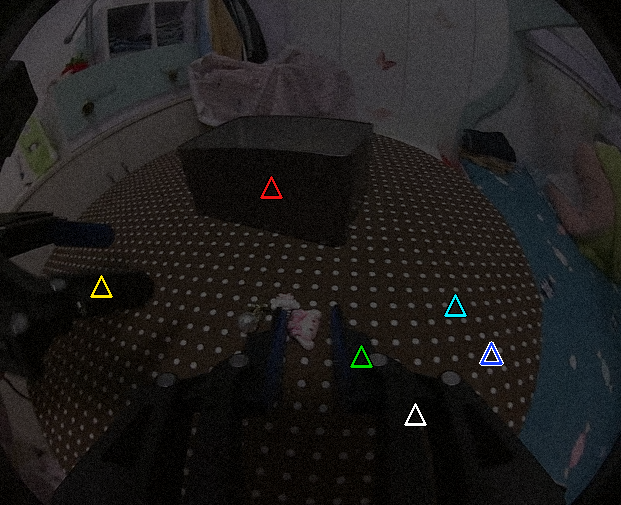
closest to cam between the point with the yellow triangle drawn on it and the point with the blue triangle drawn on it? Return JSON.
{"answer": "point with the yellow triangle drawn on it"}
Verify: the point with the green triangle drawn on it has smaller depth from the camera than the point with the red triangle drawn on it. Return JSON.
{"answer": true}
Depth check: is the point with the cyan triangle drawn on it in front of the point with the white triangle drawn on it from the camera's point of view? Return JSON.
{"answer": false}
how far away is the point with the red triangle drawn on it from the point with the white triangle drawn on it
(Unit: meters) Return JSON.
{"answer_m": 0.147}
